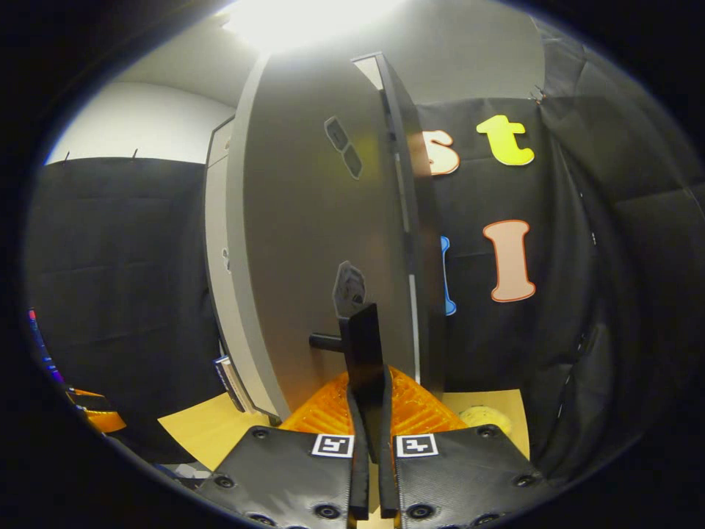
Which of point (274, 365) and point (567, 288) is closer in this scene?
point (274, 365)

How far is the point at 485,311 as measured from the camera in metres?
0.691

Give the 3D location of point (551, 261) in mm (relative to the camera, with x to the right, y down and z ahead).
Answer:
(677, -16, 593)

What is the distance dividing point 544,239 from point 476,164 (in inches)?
15.19

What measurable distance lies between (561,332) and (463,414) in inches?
19.07

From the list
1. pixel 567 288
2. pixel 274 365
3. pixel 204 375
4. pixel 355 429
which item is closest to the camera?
pixel 355 429

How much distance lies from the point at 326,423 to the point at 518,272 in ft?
2.619

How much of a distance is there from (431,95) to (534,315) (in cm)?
112.5

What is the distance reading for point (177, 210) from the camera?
89.2cm

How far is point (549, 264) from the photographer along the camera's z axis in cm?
59.7

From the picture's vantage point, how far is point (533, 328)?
0.628 meters

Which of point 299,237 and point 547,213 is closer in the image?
point 299,237

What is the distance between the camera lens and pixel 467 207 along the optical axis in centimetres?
69.8

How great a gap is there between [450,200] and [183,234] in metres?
1.174

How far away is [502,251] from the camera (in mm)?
660

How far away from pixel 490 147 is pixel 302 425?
3.163ft

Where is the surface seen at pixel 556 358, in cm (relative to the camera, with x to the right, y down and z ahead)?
(75.3, 39.7, 56.4)

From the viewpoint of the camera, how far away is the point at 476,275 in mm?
695

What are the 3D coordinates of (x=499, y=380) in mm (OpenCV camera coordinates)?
(561, 516, 680)

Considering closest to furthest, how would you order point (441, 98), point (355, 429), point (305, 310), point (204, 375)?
point (355, 429), point (305, 310), point (441, 98), point (204, 375)

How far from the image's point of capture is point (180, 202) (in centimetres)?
90.4

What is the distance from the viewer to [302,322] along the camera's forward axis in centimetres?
12.6

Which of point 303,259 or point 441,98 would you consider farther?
point 441,98
